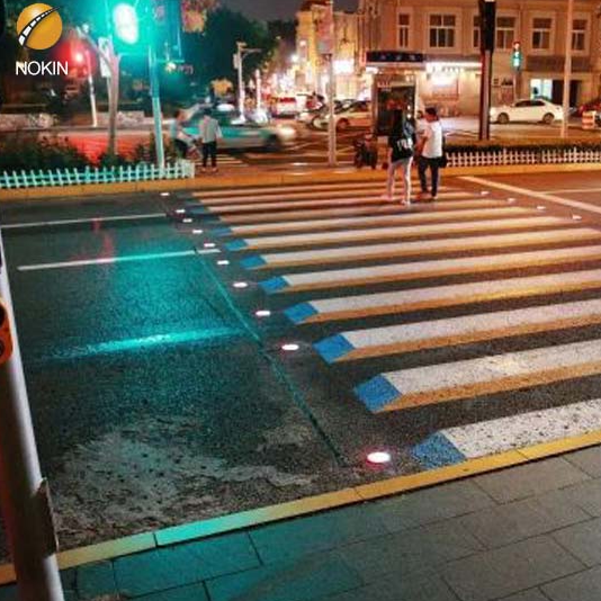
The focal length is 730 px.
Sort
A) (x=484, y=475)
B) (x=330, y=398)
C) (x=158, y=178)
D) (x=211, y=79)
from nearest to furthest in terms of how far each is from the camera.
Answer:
(x=484, y=475) → (x=330, y=398) → (x=158, y=178) → (x=211, y=79)

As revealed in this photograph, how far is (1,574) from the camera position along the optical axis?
11.4ft

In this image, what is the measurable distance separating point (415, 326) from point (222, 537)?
12.3 ft

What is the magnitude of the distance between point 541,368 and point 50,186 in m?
13.4

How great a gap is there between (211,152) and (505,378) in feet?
49.4

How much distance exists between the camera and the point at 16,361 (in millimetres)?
2589

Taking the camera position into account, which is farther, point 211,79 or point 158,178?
point 211,79

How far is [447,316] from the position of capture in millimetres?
7331

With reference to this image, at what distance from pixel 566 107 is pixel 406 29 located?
2790 centimetres

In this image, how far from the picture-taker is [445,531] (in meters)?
3.75

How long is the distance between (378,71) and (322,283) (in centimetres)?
1930

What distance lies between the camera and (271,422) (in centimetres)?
512

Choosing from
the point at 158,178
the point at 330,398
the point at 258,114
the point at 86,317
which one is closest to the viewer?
the point at 330,398

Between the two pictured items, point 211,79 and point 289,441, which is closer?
point 289,441

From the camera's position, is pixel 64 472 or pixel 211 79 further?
pixel 211 79

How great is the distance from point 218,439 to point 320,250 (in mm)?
5677

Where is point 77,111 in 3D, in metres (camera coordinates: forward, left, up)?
(46.50, 14.24, 12.02)

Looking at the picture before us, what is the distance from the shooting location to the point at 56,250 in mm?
10631

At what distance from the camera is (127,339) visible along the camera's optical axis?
6.86 meters

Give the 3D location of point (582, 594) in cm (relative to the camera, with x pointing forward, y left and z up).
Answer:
(325, -126, -131)

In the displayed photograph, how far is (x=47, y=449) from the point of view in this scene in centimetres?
479

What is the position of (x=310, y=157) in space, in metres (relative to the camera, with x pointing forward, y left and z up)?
(24.16, -0.32, 4.77)

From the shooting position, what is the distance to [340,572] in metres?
3.46
